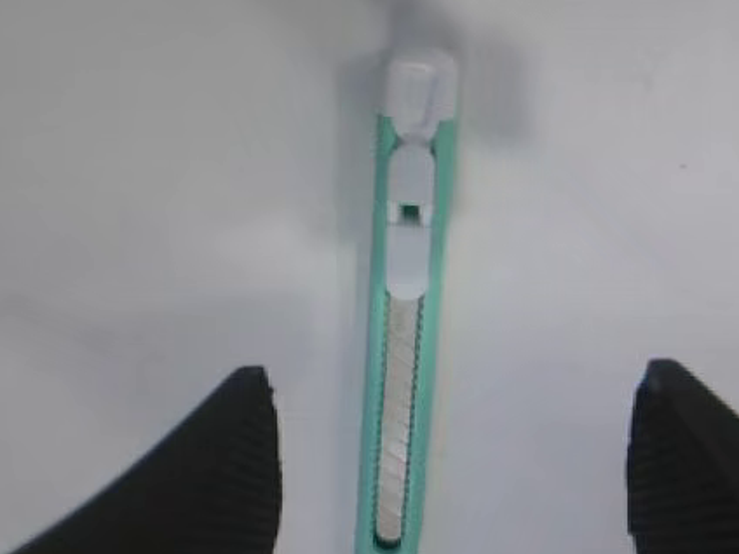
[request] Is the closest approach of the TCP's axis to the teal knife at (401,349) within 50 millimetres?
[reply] Yes
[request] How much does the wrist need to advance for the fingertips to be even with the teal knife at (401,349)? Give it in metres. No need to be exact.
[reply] ~0.06 metres
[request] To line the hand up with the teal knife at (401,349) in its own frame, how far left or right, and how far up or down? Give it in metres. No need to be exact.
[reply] Left: 0.01 metres and down: 0.03 metres
